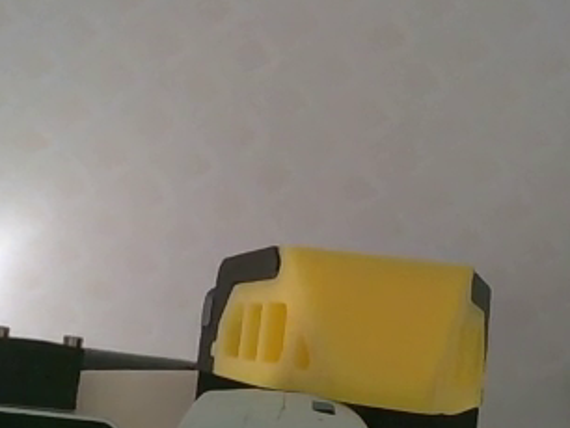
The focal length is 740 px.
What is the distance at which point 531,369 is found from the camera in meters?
0.732

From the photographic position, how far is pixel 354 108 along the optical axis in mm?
670

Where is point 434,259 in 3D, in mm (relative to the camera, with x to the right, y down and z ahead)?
(142, 44, 703)

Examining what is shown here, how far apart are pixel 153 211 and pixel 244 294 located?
0.554 metres

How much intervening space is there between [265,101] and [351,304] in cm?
56.3

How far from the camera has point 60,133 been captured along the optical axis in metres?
0.668

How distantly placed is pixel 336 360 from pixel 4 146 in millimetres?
626

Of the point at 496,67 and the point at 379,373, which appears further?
the point at 496,67

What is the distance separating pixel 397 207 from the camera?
2.266 feet

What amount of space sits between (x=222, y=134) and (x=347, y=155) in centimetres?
11.4

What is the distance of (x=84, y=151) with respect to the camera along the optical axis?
2.204 feet

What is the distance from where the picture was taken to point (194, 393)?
190mm

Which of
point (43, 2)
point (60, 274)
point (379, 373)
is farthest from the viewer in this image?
point (60, 274)

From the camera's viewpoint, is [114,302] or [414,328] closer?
[414,328]

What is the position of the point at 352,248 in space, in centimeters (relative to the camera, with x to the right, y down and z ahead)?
(6.4, 3.4, 69.8)

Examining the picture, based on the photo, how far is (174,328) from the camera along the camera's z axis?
0.713 metres

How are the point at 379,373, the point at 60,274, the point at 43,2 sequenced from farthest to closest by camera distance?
1. the point at 60,274
2. the point at 43,2
3. the point at 379,373

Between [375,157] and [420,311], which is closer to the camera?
[420,311]

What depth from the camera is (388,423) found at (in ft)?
0.547

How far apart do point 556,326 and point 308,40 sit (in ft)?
1.196

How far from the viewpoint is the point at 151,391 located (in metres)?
0.188

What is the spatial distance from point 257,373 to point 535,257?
2.050 feet

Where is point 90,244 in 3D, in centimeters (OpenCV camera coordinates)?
(-18.4, 3.0, 69.2)
